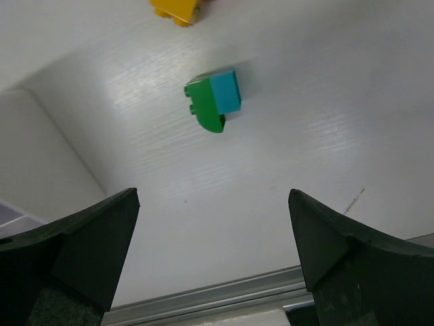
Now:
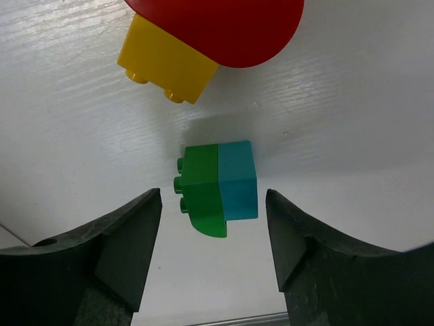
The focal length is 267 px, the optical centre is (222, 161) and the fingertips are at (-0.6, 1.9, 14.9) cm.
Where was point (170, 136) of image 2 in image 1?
[184, 69]
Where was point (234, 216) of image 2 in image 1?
[225, 108]
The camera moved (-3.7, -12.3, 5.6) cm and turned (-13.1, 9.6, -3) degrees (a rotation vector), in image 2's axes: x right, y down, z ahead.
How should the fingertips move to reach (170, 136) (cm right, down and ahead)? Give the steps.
In image 1: (184, 69)
Lens distortion: small
Without the rotation = (184, 69) rotated by (13.1, -9.6, 3) degrees = (137, -16)
Disparity in y = -16 - 136 = -152 px
Pixels from centre = -16 - 161 = -177 px
Depth = (focal length · move down - pixels from centre · move ahead) / disparity = (267 · (-12.3) - (-177) · 5.6) / (-152) = (-3284.1 - (-991.2)) / (-152) = -2292.9 / (-152) = 15.1 cm
Right of the camera = (x - centre x) · depth / focal length = (170 - 222) · 15.1 / 267 = -2.9 cm
Down from the camera = (y - centre y) · depth / focal length = (136 - 161) · 15.1 / 267 = -1.4 cm
Offset = (right, down, depth) - fingertips = (-2.9, -1.4, 15.1) - (-0.6, 1.9, 14.9) = (-2.3, -3.3, 0.2) cm
Between the fingers? no
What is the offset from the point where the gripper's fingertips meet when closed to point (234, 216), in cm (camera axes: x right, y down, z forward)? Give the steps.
In image 1: (225, 108)
Lens distortion: small
Without the rotation = (225, 108) rotated by (13.1, -9.6, 3) degrees = (183, 38)
Disparity in y = 38 - 216 = -178 px
Pixels from centre = 38 - 161 = -123 px
Depth = (focal length · move down - pixels from centre · move ahead) / disparity = (267 · (-12.3) - (-123) · 5.6) / (-178) = (-3284.1 - (-688.8)) / (-178) = -2595.3 / (-178) = 14.6 cm
Right of the camera = (x - centre x) · depth / focal length = (234 - 222) · 14.6 / 267 = 0.7 cm
Down from the camera = (y - centre y) · depth / focal length = (216 - 161) · 14.6 / 267 = 3.0 cm
Offset = (right, down, depth) - fingertips = (0.7, 3.0, 14.6) - (-0.6, 1.9, 14.9) = (1.3, 1.1, -0.3) cm
Between the fingers? yes
